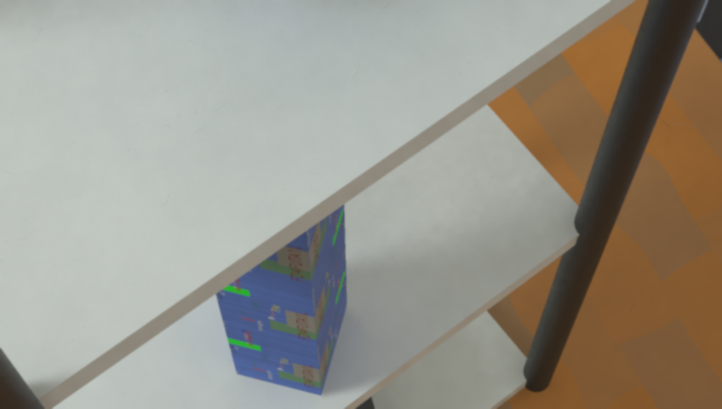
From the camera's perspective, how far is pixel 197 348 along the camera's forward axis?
670mm

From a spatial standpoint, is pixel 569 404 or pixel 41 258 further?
pixel 569 404

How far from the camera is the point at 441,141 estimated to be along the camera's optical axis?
0.712m

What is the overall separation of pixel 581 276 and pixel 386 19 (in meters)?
0.302

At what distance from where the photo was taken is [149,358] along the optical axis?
2.193ft

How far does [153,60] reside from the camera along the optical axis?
0.459m

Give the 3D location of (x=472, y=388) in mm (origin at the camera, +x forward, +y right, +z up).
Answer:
(909, 68, -113)

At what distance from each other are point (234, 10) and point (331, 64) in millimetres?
36

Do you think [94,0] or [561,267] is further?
[561,267]

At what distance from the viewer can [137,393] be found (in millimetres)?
662

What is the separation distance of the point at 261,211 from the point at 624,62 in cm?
62.1

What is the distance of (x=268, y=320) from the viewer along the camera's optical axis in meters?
0.581

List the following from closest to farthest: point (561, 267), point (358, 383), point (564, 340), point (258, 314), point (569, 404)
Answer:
point (258, 314) → point (358, 383) → point (561, 267) → point (564, 340) → point (569, 404)

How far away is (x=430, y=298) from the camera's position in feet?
2.230

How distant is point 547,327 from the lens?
815mm

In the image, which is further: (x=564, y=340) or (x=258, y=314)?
(x=564, y=340)

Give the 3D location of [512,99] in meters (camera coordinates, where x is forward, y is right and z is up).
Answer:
(1.003, 0.103, 0.072)

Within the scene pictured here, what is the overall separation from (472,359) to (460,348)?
0.034 ft

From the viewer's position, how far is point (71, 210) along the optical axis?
0.439 m

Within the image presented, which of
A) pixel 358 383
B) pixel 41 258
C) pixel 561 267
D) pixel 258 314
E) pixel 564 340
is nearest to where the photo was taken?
pixel 41 258

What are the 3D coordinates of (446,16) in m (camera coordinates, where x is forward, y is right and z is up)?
(0.465, 0.027, 0.059)

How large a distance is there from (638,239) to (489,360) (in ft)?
0.439

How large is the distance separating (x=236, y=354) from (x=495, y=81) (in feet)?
0.746
